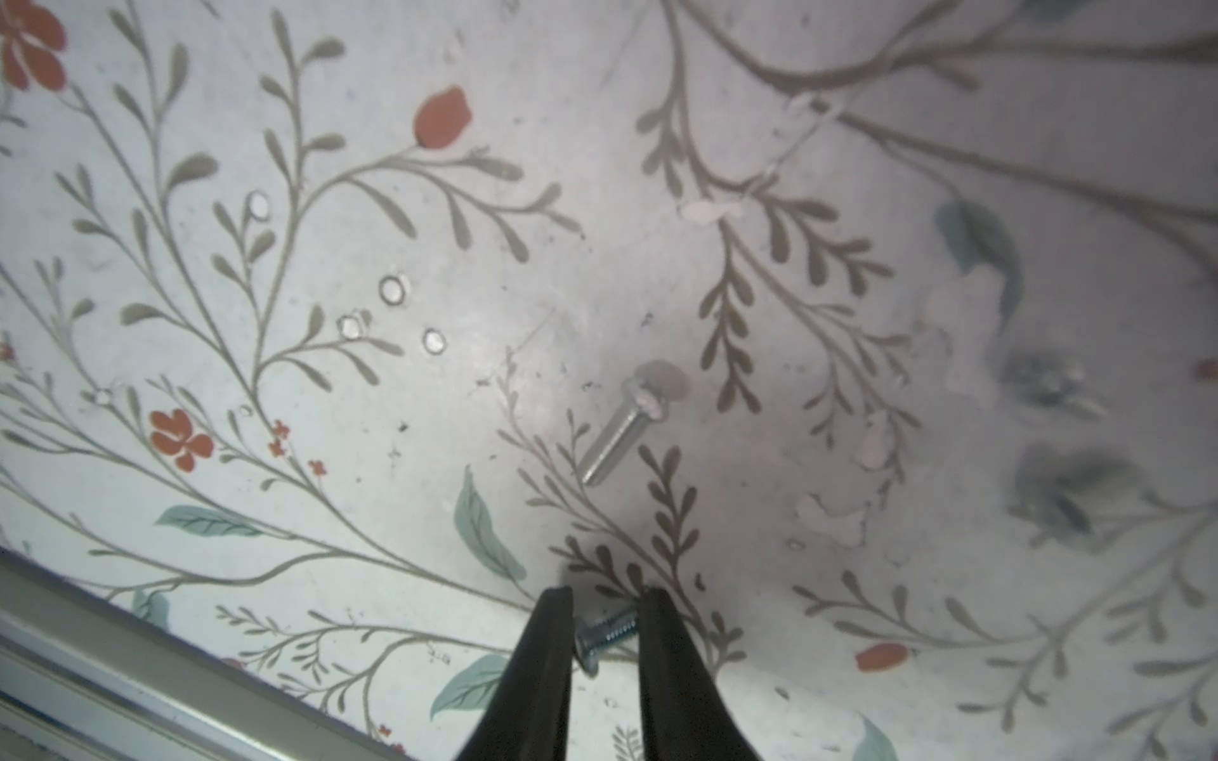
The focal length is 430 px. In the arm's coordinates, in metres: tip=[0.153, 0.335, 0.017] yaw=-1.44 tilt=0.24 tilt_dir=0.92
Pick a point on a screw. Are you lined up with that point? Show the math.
Screw: at (644, 408)
Going straight down, the gripper lands at: (609, 600)
Error right in the picture: about 0.007 m
Error up in the picture: about 0.045 m
Picture right, in the arm's axes = (cos(yaw), sin(yaw)) = (cos(-1.44), sin(-1.44)) = (0.130, -0.991)
Picture up, in the arm's axes = (-sin(yaw), cos(yaw)) = (0.991, 0.130)
Move = error right * picture right + error up * picture up = 0.007 * (0.130, -0.991) + 0.045 * (0.991, 0.130) = (0.046, -0.001) m
New position = tip + move = (0.153, 0.335) + (0.046, -0.001) = (0.199, 0.334) m
Distance to move = sqrt(0.046^2 + (-0.001)^2) = 0.046 m
Lined up (within 0.02 m)? 0.046 >= 0.02, so no
